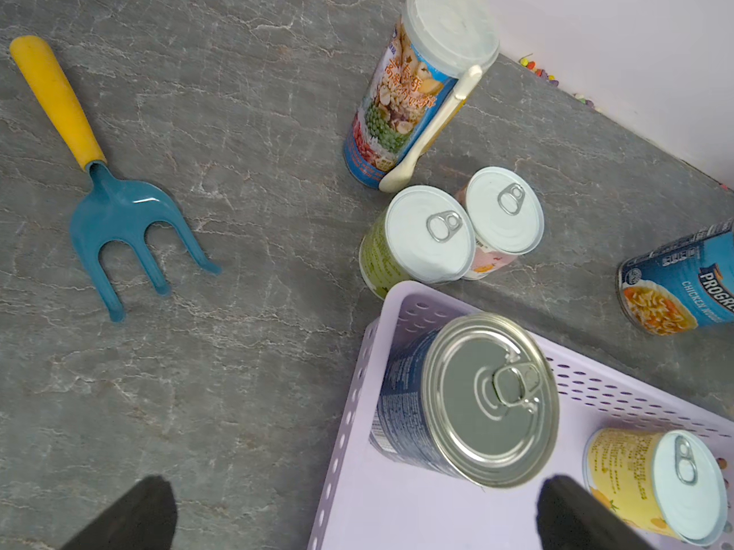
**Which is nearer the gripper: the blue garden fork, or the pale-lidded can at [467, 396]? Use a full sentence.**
From the fingertips, the nearer of the blue garden fork and the pale-lidded can at [467, 396] is the pale-lidded can.

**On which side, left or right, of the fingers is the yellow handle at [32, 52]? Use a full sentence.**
The lateral correction needed for the yellow handle at [32, 52] is to the left.

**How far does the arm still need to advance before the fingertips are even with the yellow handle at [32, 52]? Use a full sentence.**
For the fingertips to be even with the yellow handle at [32, 52], the arm must advance 9.9 inches.

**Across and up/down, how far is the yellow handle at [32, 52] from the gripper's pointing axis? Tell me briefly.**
You'd move 9.0 inches left and 3.9 inches up.

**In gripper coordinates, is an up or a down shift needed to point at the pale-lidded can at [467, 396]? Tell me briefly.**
It's down.

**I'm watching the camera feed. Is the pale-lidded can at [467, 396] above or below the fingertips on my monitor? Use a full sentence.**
In the picture, the pale-lidded can at [467, 396] is above the fingertips.

